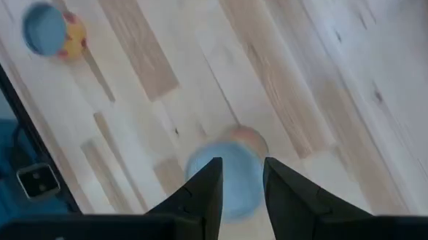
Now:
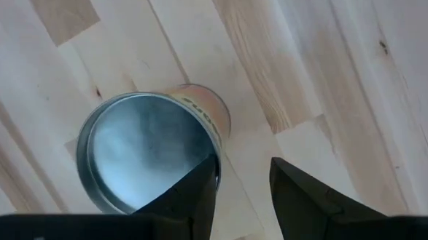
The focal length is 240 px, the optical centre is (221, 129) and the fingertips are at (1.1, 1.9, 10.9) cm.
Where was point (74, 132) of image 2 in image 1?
[160, 158]
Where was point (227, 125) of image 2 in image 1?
[266, 152]
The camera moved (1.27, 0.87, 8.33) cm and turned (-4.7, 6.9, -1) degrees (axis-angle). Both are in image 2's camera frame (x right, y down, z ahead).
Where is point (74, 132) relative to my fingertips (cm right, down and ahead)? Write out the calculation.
In image 1: (160, 158)
Lens distortion: small
With the camera's turn undone = (160, 158) rotated by (4.7, -6.9, 1) degrees = (128, 138)
Disparity in x = 128 − 74 = 54 px
Pixels from centre = 128 − 221 = -93 px
Depth = (focal length × move right − pixels from centre × move ahead) ÷ disparity = (240 × 1.27 − (-93) × 8.33) ÷ 54 = (304.8 − (-774.69)) ÷ 54 = 1079.49 ÷ 54 = 20.0 cm
Right of the camera ≈ -12.4 cm
Down from the camera ≈ 0.3 cm
From the fingertips = (right, down, depth) − fingertips = (-12.4, 0.3, 20.0) − (1.1, 1.9, 10.9) = (-13.5, -1.6, 9.1) cm
If I closed now, would that point be between the fingertips? no
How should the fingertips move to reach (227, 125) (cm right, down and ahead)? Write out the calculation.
In image 1: (266, 152)
Lens distortion: small
With the camera's turn undone = (266, 152) rotated by (4.7, -6.9, 1) degrees = (236, 133)
Disparity in x = 236 − 227 = 9 px, too small to triangulate
Depth by eye ≈ 18.0 cm
Right of the camera = (x − centre x) × depth ÷ focal length = (227 − 221) × 18.0 ÷ 240 = 0.5 cm
Down from the camera = (y − centre y) × depth ÷ focal length = (125 − 129) × 18.0 ÷ 240 = -0.3 cm
From the fingertips = (right, down, depth) − fingertips = (0.5, -0.3, 18.0) − (1.1, 1.9, 10.9) = (-0.6, -2.2, 7.1) cm
If I closed now, would that point be between the fingertips? no
